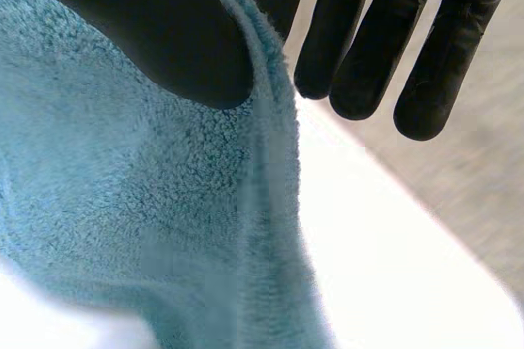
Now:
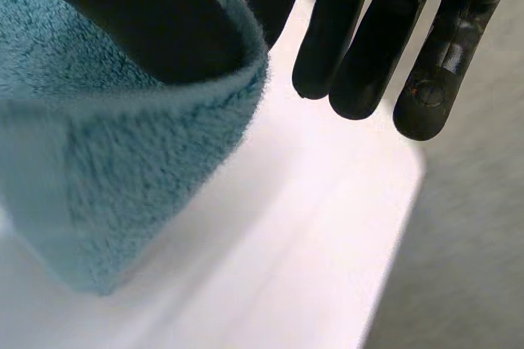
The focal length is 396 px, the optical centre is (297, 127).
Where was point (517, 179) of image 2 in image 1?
out of view
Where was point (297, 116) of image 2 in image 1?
[376, 288]
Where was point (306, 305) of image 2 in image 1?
out of view
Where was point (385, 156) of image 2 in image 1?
[479, 315]
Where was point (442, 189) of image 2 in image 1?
out of view
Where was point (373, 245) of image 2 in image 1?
out of view
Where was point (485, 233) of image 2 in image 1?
out of view
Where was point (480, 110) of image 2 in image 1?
out of view
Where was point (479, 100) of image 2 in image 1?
out of view
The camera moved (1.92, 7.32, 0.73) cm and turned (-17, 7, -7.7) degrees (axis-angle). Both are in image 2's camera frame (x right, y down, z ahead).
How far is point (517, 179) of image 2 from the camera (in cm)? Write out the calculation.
Match in image 1: out of view, so can't triangulate
Depth by eye ≈ 68.5 cm
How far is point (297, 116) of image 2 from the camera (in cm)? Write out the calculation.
Match in image 1: (376, 288)
Lens distortion: small
Without the rotation = (376, 288) rotated by (17, -7, 7.7) degrees = (310, 167)
Parallax in y = 167 - 116 = 51 px
Pixels from centre = 167 - 127 = 40 px
Depth = (focal length × move down - pixels from centre × move ahead) / parallax = (396 × 7.32 - 40 × 0.73) / 51 = (2898.72 - 29.2) / 51 = 2869.52 / 51 = 56.3 cm
